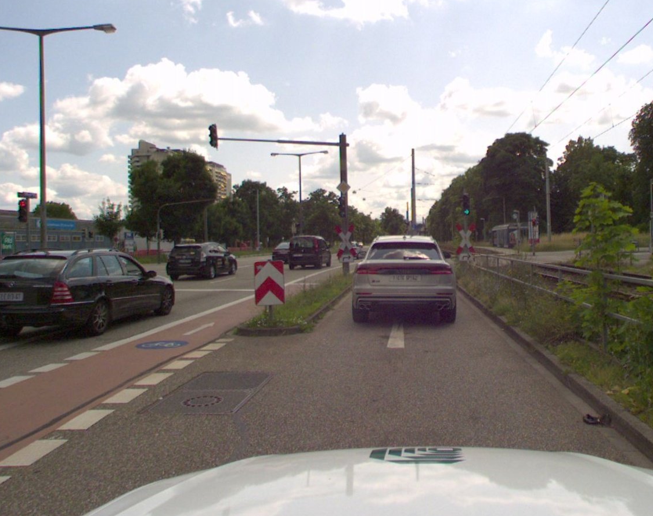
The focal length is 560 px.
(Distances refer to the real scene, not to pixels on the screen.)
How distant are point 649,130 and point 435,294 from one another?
69.2 meters

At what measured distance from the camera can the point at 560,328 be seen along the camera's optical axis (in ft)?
23.9

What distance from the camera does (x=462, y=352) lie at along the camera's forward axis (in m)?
7.68

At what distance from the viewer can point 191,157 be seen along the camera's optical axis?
204 ft

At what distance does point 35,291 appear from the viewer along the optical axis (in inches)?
356

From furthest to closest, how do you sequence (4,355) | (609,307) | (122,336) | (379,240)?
(379,240), (122,336), (4,355), (609,307)

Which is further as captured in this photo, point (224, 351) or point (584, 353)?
point (224, 351)

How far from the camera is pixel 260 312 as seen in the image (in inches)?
493

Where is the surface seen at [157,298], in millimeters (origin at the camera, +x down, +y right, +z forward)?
(803, -3396, 12387)

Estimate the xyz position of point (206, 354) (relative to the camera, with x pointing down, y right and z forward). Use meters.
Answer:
(1.24, -1.51, 7.82)

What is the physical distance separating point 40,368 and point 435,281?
19.5 feet

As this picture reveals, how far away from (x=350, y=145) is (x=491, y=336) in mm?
14795

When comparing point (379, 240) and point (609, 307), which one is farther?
point (379, 240)

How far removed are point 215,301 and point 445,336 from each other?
8.02 meters

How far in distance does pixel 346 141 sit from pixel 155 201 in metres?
42.9

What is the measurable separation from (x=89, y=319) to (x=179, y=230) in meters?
53.7

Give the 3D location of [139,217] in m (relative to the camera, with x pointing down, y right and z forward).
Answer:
(-5.08, -22.31, 73.48)

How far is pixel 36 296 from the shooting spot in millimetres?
8571

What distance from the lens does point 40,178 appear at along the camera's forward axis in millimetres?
23600

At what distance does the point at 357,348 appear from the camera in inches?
320

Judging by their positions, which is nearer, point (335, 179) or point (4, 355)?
point (4, 355)

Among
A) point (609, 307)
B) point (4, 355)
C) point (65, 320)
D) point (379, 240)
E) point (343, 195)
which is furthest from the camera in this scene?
point (343, 195)

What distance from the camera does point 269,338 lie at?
31.2 ft
